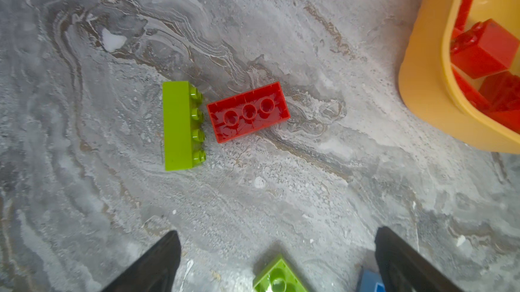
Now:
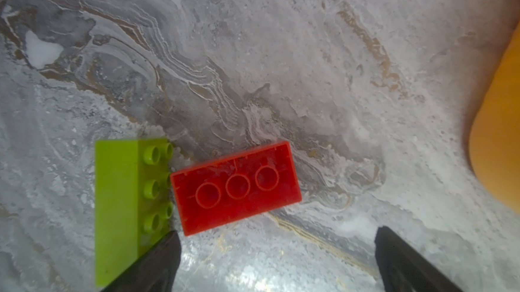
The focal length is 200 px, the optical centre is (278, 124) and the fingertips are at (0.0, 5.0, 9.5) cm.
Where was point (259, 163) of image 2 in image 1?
[262, 96]
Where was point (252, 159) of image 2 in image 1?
[257, 93]
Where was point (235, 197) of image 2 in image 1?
[247, 118]
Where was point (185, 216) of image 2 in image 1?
[217, 130]
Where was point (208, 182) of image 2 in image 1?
[230, 109]
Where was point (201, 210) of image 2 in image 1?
[226, 127]
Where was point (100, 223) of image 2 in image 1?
[167, 131]
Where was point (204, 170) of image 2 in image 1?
[227, 101]
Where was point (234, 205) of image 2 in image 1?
[247, 124]
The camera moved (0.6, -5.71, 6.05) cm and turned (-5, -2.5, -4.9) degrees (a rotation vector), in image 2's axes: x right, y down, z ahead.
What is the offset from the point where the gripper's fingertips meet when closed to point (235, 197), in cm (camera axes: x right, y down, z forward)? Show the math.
Same point in image 1: (247, 118)
Lens distortion: small
With the camera's turn undone = (247, 118) rotated by (5, 2.5, 4.9) degrees = (257, 98)
Disparity in y = 98 - 197 = -99 px
Pixels from centre = 98 - 124 = -26 px
Depth = (focal length * move down - pixels from centre * move ahead) / disparity = (200 * (-5.71) - (-26) * 6.05) / (-99) = (-1142 - (-157.3)) / (-99) = -984.7 / (-99) = 9.9 cm
Right of the camera ~ -2.1 cm
Down from the camera ~ 3.4 cm
From the fingertips = (right, down, depth) - fingertips = (-2.1, 3.4, 9.9) - (0.0, 5.0, 9.5) = (-2.1, -1.6, 0.4) cm
Between the fingers? maybe
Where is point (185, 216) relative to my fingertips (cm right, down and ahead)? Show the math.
Same point in image 1: (217, 130)
Lens distortion: small
With the camera's turn undone = (217, 130) rotated by (5, 2.5, 4.9) degrees = (227, 108)
Disparity in y = 108 - 216 = -108 px
Pixels from centre = 108 - 124 = -16 px
Depth = (focal length * move down - pixels from centre * move ahead) / disparity = (200 * (-5.71) - (-16) * 6.05) / (-108) = (-1142 - (-96.8)) / (-108) = -1045.2 / (-108) = 9.7 cm
Right of the camera ~ -4.5 cm
Down from the camera ~ 4.1 cm
From the fingertips = (right, down, depth) - fingertips = (-4.5, 4.1, 9.7) - (0.0, 5.0, 9.5) = (-4.5, -0.9, 0.2) cm
Between the fingers? maybe
